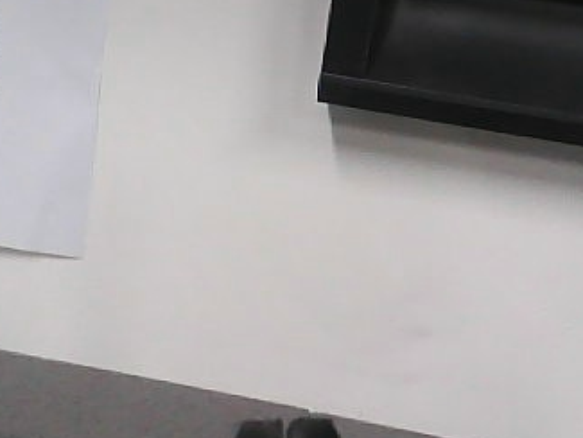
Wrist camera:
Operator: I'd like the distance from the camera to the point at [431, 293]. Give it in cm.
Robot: 80.8
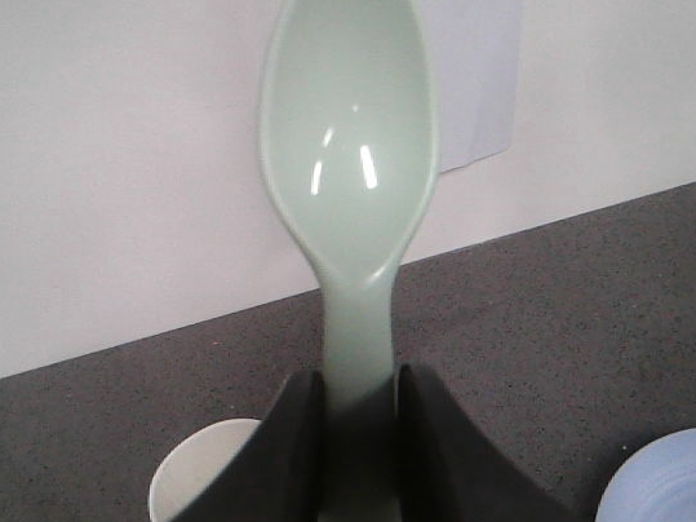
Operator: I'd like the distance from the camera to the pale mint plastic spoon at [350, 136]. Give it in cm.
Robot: 12.8
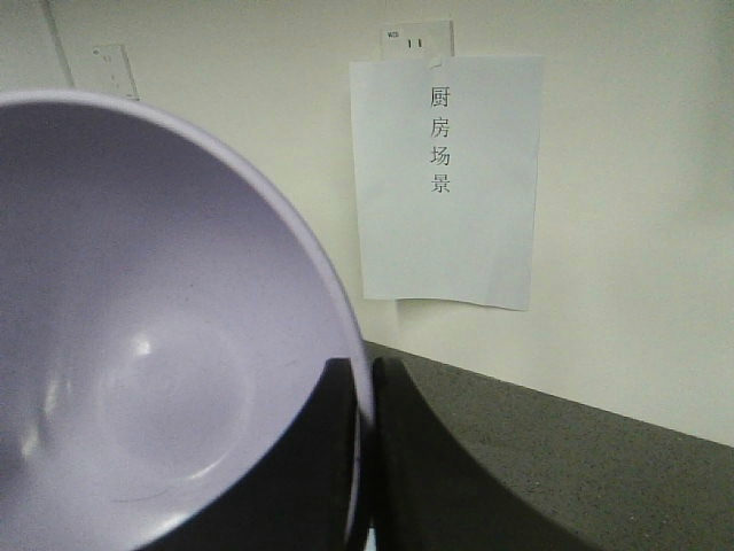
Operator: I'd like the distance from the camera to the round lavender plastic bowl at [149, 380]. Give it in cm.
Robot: 17.0
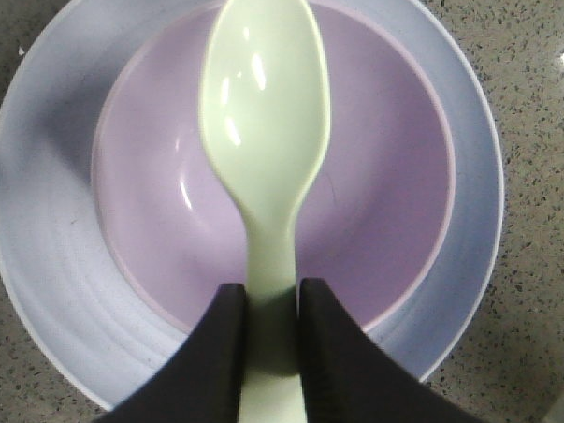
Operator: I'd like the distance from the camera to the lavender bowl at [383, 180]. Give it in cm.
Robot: 20.8
